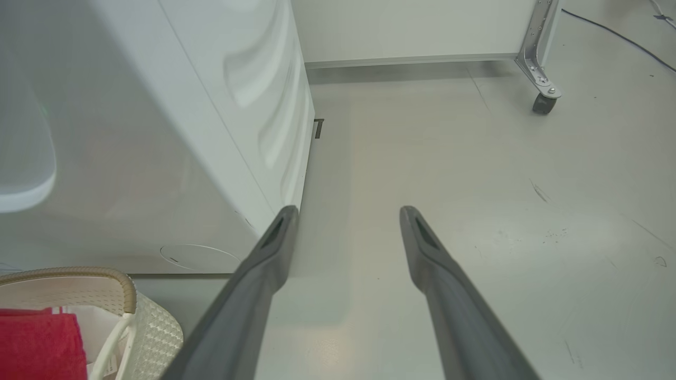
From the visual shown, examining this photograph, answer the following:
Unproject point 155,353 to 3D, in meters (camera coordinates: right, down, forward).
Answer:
(-0.219, 0.199, 0.302)

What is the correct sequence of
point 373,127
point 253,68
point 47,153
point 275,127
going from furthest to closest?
point 373,127 > point 275,127 > point 253,68 > point 47,153

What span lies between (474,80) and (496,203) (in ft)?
1.468

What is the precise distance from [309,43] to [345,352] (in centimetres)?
71.0

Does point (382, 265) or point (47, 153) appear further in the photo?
point (382, 265)

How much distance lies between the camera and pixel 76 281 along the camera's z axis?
0.317 m

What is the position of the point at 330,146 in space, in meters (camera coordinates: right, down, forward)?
(-0.015, -0.099, 0.623)

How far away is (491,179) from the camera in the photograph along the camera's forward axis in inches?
20.09

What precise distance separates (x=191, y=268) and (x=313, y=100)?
0.555 m

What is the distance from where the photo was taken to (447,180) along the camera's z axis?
52.0 centimetres

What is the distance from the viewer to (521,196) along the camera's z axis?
1.569ft

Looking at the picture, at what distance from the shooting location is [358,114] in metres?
0.695

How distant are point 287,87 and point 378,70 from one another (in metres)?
0.492

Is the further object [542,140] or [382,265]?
[542,140]

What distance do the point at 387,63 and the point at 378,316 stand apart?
0.647 metres

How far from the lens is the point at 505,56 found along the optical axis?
0.681 m

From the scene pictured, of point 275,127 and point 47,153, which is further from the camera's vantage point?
point 275,127

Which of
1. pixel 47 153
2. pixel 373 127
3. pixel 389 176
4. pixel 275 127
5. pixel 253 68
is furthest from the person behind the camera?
pixel 373 127

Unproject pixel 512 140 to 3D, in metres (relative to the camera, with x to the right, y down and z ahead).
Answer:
(0.394, -0.107, 0.573)

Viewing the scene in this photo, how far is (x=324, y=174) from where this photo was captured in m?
0.568

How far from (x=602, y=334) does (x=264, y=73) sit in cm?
56.8

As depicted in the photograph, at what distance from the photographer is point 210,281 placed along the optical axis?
1.411 feet

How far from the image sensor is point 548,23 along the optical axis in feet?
1.998
